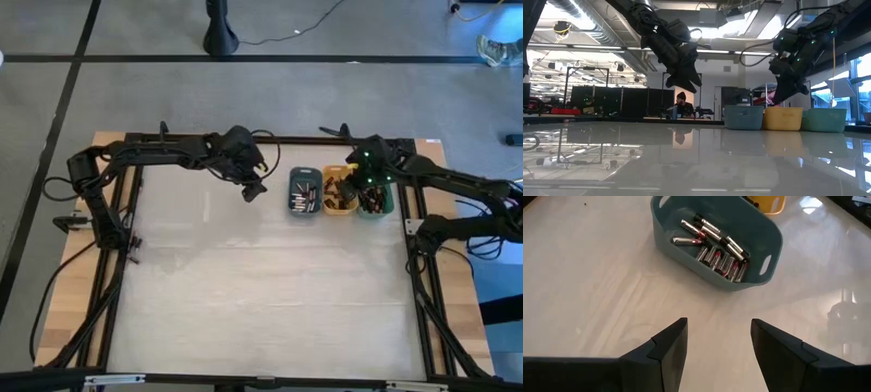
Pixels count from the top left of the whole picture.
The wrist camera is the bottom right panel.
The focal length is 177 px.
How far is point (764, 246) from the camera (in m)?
0.244
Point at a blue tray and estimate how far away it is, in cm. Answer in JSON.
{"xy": [686, 256], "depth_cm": 19.7}
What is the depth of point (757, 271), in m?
0.238
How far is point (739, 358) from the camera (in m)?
0.224
